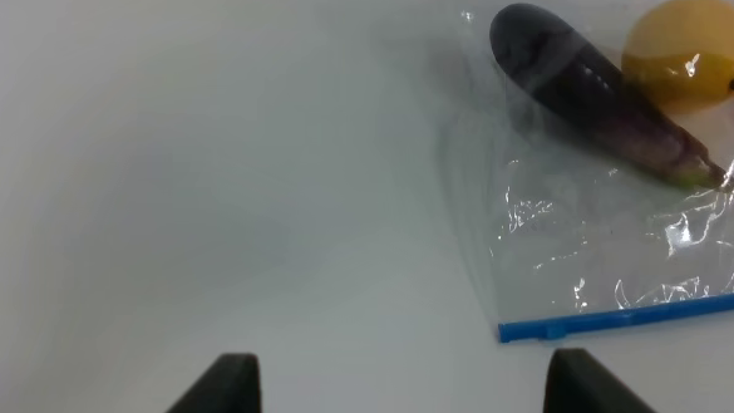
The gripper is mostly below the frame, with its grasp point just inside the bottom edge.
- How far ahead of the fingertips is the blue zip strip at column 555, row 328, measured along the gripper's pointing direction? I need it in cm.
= 19
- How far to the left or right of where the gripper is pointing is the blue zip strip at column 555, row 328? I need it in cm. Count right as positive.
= 8
